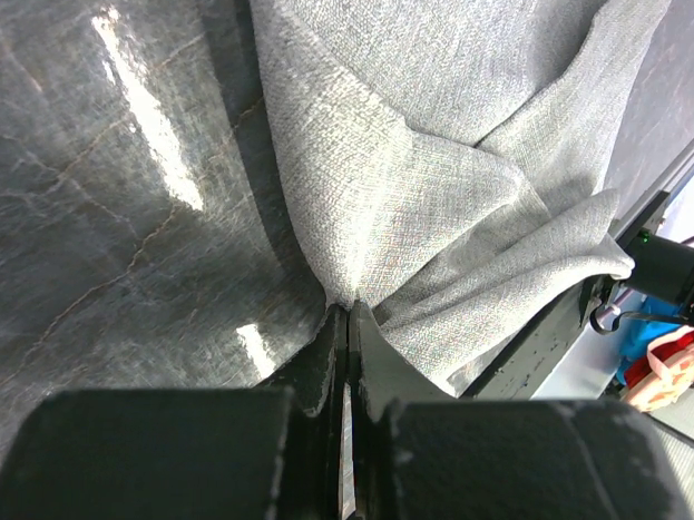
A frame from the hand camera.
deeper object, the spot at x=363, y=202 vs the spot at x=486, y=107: The spot at x=486, y=107.
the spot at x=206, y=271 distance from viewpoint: 4.6 in.
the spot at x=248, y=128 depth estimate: 4.3 in.
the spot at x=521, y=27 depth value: 6.4 in.
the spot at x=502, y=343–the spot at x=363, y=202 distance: 9.3 in.
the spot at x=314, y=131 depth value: 4.2 in.
